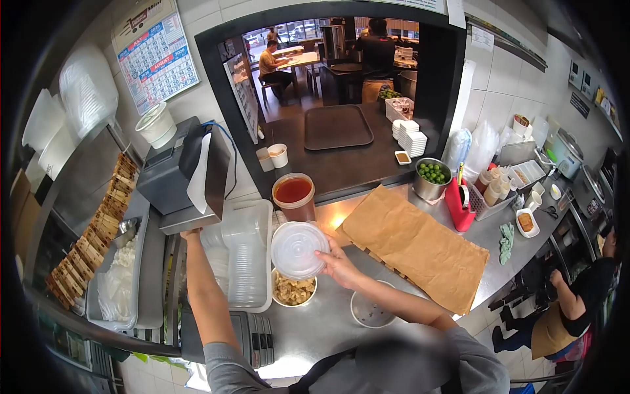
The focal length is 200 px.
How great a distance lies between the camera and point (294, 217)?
668mm

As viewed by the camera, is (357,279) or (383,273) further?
(383,273)

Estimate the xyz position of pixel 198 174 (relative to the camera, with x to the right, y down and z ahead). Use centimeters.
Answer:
(-25.7, -5.5, 36.3)

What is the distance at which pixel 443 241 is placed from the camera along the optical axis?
2.062 feet

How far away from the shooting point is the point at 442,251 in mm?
609

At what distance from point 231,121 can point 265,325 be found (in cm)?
59.7

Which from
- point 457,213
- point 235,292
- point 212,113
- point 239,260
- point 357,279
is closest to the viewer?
point 357,279

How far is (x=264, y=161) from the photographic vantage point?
0.85 metres

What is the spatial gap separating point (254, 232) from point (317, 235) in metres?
0.24

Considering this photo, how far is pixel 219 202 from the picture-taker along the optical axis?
1.377 ft

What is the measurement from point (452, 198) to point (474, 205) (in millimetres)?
114

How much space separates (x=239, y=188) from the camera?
0.65 meters

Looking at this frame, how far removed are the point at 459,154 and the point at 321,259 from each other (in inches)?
27.14

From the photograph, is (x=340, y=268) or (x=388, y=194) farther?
(x=388, y=194)

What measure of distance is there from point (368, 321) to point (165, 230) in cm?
57.8

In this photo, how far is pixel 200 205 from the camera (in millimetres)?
375

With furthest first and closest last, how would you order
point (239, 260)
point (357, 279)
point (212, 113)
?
point (239, 260)
point (212, 113)
point (357, 279)

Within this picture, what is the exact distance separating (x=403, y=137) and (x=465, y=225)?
1.581ft

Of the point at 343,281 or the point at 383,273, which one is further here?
the point at 383,273

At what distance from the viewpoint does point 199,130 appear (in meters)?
0.43

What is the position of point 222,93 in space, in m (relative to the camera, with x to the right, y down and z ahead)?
(-0.246, -0.268, 0.409)

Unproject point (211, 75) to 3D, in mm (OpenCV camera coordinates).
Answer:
(-268, -303, 366)

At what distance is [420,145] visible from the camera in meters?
0.80
